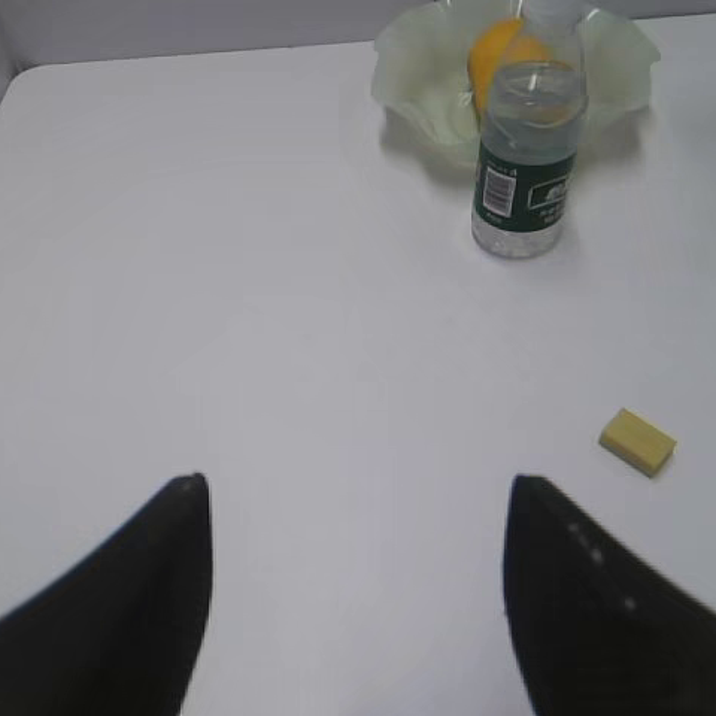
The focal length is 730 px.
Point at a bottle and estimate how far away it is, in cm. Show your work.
Pixel: (533, 123)
Endpoints: (482, 117), (579, 136)
Apparent span = √((579 − 482)² + (136 − 117)²) = 99 px
Physical span ≈ 5.6 cm
Depth = focal length × physical span / apparent span = 730 × 5.6 / 99 = 41.3 cm
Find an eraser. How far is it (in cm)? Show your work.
Pixel: (628, 436)
Endpoints: (626, 459), (648, 424)
Apparent span = √((648 − 626)² + (459 − 424)²) = 41 px
Physical span ≈ 2.3 cm
Depth = focal length × physical span / apparent span = 730 × 2.3 / 41 = 41.0 cm
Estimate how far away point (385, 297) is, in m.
0.475
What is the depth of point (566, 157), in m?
0.432
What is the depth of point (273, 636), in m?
0.342
